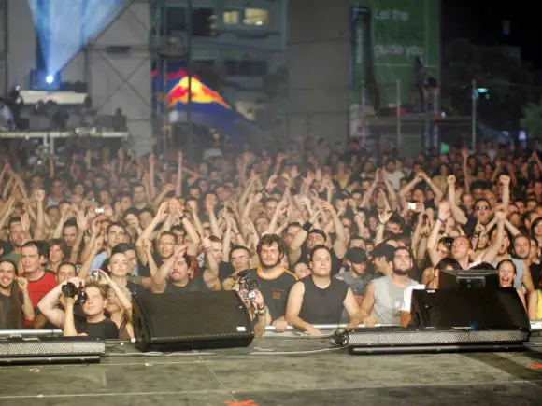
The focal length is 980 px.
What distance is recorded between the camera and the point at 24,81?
1711cm

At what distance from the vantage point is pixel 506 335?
15.8ft

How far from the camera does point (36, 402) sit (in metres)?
3.76

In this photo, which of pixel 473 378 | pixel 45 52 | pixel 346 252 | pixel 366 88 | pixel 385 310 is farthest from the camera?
pixel 366 88

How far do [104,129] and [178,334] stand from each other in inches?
388

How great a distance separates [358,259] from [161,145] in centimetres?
1169

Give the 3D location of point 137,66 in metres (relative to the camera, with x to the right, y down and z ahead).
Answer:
(-2.36, -2.42, 17.37)

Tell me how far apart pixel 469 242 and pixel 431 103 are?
15.8m

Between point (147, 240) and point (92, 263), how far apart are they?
0.56 meters

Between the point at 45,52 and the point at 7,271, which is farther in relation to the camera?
the point at 45,52

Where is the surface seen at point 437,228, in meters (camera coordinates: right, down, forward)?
(1.27, 0.19, 7.48)

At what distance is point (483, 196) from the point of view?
9611mm

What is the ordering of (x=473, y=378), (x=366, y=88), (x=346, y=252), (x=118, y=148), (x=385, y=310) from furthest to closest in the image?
(x=366, y=88) > (x=118, y=148) > (x=346, y=252) > (x=385, y=310) > (x=473, y=378)

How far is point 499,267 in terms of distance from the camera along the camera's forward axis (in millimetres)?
7013

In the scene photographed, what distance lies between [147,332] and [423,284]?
305 centimetres

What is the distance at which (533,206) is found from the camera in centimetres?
938

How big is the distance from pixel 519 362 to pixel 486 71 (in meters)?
30.4

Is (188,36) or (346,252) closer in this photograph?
(346,252)

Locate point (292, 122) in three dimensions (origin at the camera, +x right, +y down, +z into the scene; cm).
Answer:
(48, -175, 2136)

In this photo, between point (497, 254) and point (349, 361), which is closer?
point (349, 361)

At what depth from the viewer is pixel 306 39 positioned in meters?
20.6

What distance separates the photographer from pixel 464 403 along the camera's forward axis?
12.5 feet

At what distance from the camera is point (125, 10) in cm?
1731
